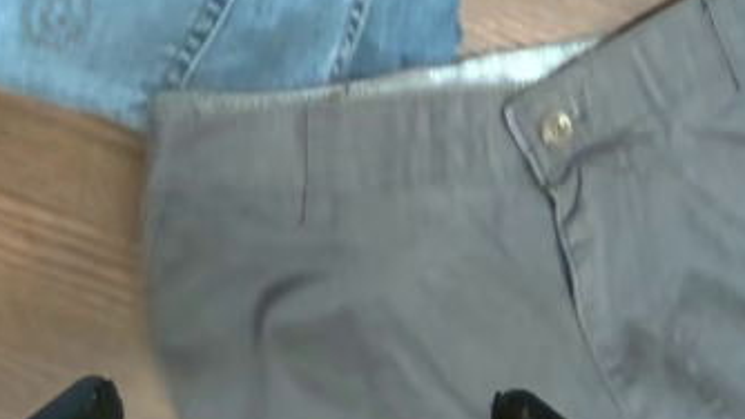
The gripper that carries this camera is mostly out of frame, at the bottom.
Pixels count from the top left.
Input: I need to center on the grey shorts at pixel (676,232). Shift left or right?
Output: Pretty sure it's right.
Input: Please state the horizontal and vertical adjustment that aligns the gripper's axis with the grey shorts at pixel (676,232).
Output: The gripper should go 17.3 cm to the right and 10.8 cm down.
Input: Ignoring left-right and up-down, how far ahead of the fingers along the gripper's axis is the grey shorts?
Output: Approx. 21.9 cm.
